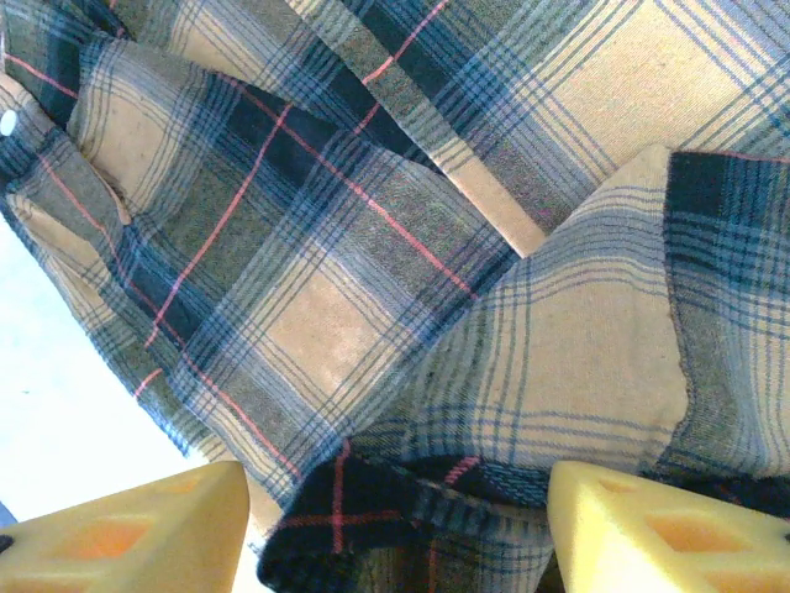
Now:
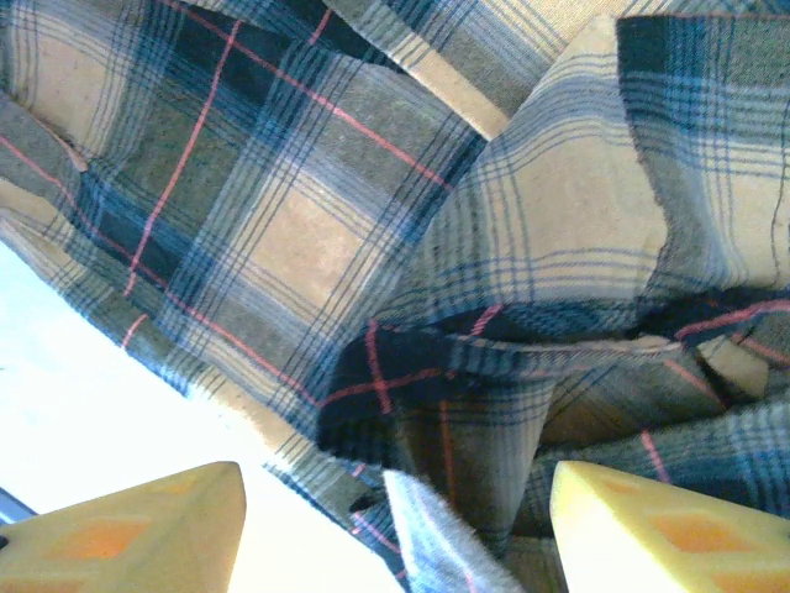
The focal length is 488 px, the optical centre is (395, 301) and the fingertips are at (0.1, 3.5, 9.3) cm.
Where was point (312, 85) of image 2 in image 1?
[351, 175]
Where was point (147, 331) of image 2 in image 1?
[159, 386]
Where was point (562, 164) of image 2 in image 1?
[579, 308]
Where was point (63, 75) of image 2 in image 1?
[126, 133]
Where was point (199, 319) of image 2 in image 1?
[209, 384]
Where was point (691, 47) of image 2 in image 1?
[752, 193]
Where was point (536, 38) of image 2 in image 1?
[584, 159]
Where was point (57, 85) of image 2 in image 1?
[119, 141]
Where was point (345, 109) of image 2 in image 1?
[379, 202]
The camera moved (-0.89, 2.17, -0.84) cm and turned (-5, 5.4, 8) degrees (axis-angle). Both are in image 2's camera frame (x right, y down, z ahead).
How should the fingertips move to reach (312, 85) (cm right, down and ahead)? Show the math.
Same point in image 1: (351, 175)
Lens distortion: small
With the camera's turn undone = (351, 175) rotated by (5, -5.4, -8) degrees = (281, 137)
Parallax in y = 137 − 85 = 52 px
Pixels from centre = 137 − 301 = -164 px
Depth = (focal length × move down − pixels from centre × move ahead) / parallax = (488 × 2.17 − (-164) × (-0.84)) / 52 = (1058.96 − 137.76) / 52 = 921.2 / 52 = 17.7 cm
Right of the camera = (x − centre x) × depth / focal length = (312 − 395) × 17.7 / 488 = -3.0 cm
Down from the camera = (y − centre y) × depth / focal length = (85 − 301) × 17.7 / 488 = -7.8 cm
Offset = (right, down, depth) − fingertips = (-3.0, -7.8, 17.7) − (0.1, 3.5, 9.3) = (-3.1, -11.3, 8.4) cm
Between the fingers? no
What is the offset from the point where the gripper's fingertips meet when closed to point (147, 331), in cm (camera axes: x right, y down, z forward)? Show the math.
Same point in image 1: (159, 386)
Lens distortion: small
With the camera's turn undone = (159, 386) rotated by (5, -5.4, -8) degrees = (116, 382)
Parallax in y = 382 − 331 = 51 px
Pixels from centre = 382 − 301 = 81 px
Depth = (focal length × move down − pixels from centre × move ahead) / parallax = (488 × 2.17 − 81 × (-0.84)) / 51 = (1058.96 − (-68.04)) / 51 = 1127 / 51 = 22.1 cm
Right of the camera = (x − centre x) × depth / focal length = (147 − 395) × 22.1 / 488 = -11.2 cm
Down from the camera = (y − centre y) × depth / focal length = (331 − 301) × 22.1 / 488 = 1.4 cm
Offset = (right, down, depth) − fingertips = (-11.2, 1.4, 22.1) − (0.1, 3.5, 9.3) = (-11.3, -2.1, 12.8) cm
Between the fingers? no
